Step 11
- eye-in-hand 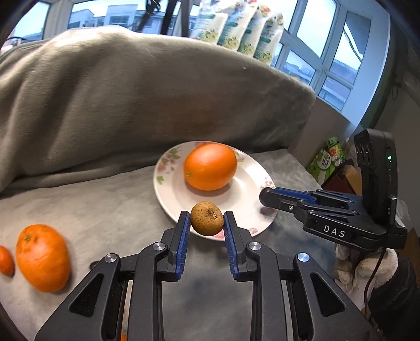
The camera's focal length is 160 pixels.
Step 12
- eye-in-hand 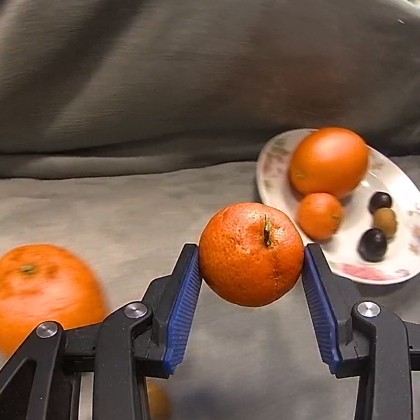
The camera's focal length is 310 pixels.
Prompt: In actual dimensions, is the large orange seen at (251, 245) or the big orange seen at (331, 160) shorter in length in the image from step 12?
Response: the large orange

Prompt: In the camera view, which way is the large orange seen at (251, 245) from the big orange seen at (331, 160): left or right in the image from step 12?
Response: left

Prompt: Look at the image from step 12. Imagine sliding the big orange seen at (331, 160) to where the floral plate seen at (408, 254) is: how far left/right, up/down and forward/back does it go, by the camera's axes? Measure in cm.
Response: right: 7.3 centimetres, then down: 8.2 centimetres, then back: 0.6 centimetres

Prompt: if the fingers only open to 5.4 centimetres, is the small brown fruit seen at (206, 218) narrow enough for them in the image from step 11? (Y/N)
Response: Y

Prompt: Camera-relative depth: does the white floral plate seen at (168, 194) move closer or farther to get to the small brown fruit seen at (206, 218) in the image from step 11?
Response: closer

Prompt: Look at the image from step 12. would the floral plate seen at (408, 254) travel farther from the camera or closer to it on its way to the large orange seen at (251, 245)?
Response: closer

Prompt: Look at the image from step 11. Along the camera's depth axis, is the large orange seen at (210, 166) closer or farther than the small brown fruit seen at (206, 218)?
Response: farther

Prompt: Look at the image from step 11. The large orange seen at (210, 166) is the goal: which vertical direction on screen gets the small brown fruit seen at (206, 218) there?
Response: up

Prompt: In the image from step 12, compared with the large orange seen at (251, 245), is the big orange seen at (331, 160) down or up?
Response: up

